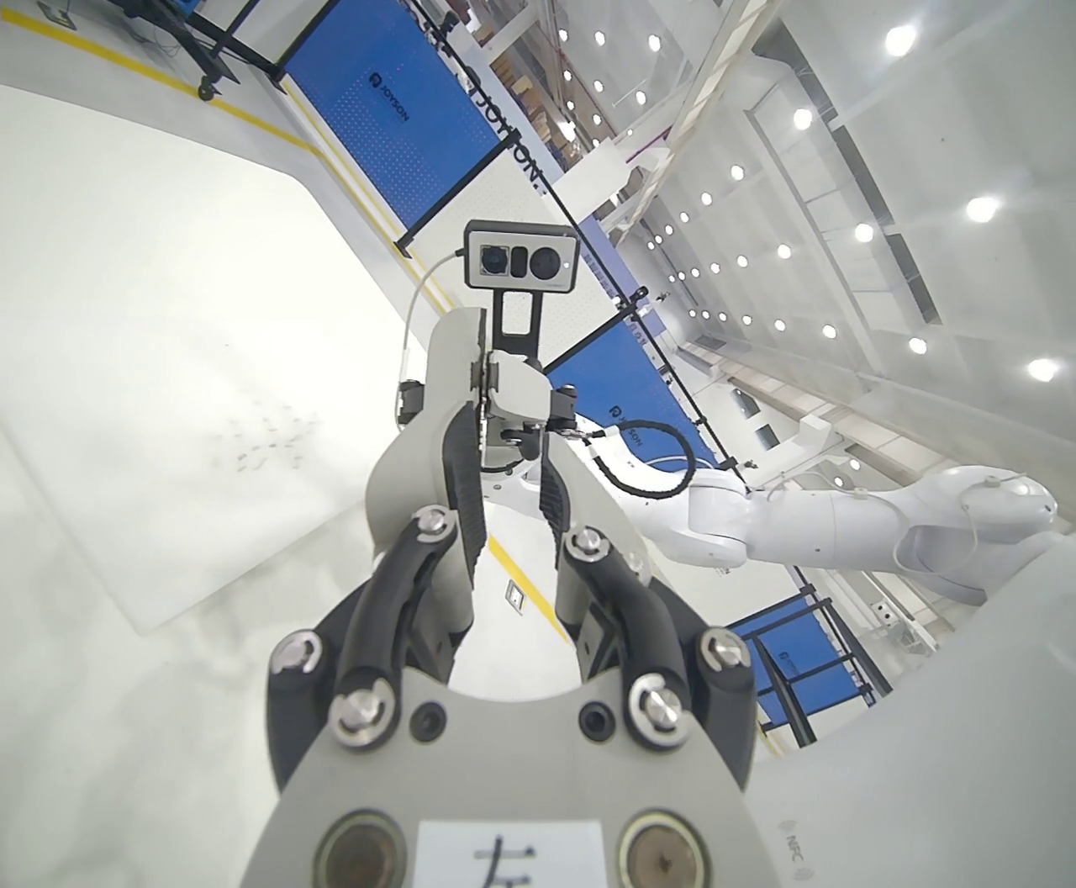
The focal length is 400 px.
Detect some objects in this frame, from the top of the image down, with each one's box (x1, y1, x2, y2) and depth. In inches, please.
1. blue partition panel: [287, 0, 498, 227]; 101.6 in
2. white partition panel: [412, 154, 614, 362]; 110.4 in
3. blue partition panel: [549, 323, 715, 471]; 128.8 in
4. blue partition panel: [730, 599, 860, 726]; 131.9 in

